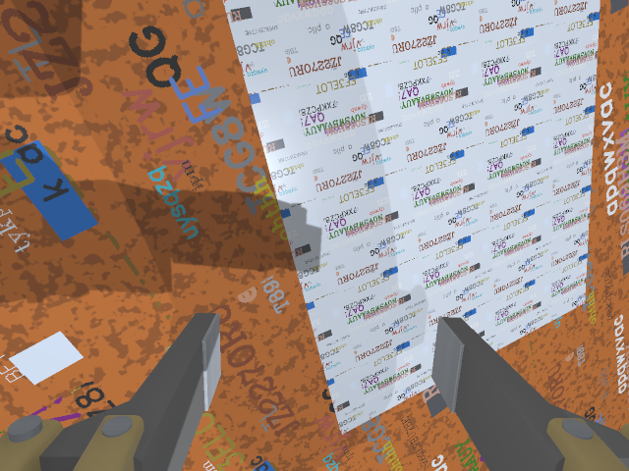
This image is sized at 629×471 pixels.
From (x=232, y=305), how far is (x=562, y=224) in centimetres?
22.1

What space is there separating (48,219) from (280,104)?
101mm

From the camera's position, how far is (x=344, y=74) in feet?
0.548

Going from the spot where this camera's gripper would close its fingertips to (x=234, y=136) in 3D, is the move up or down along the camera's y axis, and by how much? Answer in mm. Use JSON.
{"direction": "up", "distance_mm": 76}

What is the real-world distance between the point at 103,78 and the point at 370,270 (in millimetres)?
146

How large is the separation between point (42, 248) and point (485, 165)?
216mm

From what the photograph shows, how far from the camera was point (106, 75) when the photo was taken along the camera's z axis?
135 mm

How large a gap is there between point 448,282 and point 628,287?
7.46 inches

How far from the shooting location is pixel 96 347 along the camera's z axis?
0.159 meters

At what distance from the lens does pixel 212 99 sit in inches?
5.90

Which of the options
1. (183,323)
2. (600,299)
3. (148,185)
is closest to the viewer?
(148,185)

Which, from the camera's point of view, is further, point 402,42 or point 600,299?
point 600,299

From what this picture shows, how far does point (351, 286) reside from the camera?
19.9 centimetres

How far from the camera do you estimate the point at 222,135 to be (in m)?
0.155

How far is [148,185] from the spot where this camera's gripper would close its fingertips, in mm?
95

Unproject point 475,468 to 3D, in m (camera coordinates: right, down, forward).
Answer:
(0.124, 0.181, 0.289)

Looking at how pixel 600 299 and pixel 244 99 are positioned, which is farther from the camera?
pixel 600 299

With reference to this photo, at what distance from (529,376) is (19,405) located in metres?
0.314

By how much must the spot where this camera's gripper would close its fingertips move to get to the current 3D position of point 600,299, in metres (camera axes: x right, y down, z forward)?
(0.219, 0.016, 0.175)

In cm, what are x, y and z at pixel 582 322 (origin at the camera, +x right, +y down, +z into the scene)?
(20.8, 6.8, 29.0)

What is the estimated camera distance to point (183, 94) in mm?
146

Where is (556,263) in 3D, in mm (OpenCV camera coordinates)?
(168, 19, 259)

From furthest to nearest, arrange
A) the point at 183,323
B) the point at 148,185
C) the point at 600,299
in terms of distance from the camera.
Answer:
1. the point at 600,299
2. the point at 183,323
3. the point at 148,185

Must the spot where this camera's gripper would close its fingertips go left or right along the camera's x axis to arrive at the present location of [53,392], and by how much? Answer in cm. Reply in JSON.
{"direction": "left", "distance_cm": 11.4}

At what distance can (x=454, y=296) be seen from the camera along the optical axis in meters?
0.230

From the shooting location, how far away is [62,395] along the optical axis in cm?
15.9
